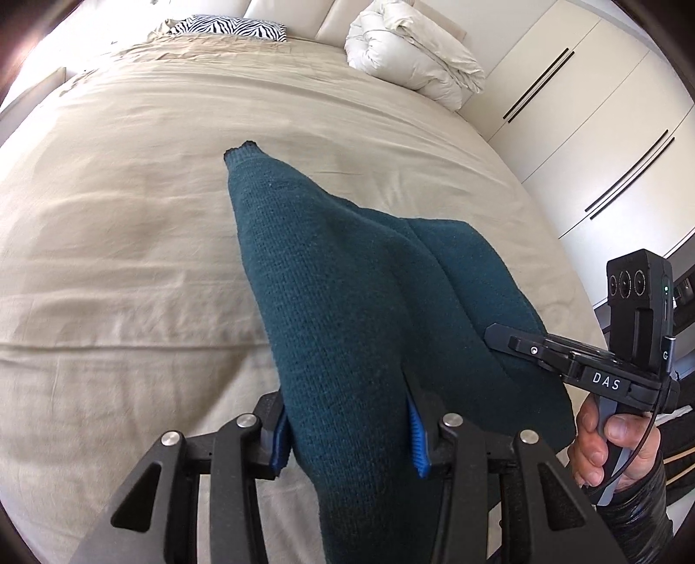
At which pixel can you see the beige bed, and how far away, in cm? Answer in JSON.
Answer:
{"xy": [130, 216], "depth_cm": 17.9}

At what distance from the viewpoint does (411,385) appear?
0.099 meters

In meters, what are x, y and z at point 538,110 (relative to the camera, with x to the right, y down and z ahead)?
(1.414, -1.392, 1.196)

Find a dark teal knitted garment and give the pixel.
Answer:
[347, 303]

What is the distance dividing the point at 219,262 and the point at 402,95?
106.5 centimetres

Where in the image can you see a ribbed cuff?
[241, 154]

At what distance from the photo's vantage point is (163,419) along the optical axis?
12.9cm

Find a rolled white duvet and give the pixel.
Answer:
[413,52]

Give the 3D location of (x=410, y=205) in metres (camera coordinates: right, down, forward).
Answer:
(0.095, -0.139, 0.369)

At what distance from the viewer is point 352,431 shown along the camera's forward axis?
7.9cm

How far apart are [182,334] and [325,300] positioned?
4.89 inches

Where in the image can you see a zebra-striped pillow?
[234, 27]

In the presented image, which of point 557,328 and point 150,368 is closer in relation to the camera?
point 150,368

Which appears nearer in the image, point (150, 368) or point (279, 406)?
point (279, 406)

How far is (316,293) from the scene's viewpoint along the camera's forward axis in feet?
0.321

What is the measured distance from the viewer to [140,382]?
13.1 centimetres

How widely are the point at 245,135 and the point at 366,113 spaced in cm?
37.3

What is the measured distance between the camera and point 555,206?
1308mm

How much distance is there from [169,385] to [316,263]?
129mm

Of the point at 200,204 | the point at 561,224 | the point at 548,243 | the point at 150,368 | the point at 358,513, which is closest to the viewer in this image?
the point at 358,513

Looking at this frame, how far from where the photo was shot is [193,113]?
11.33 inches

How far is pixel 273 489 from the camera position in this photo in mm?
135
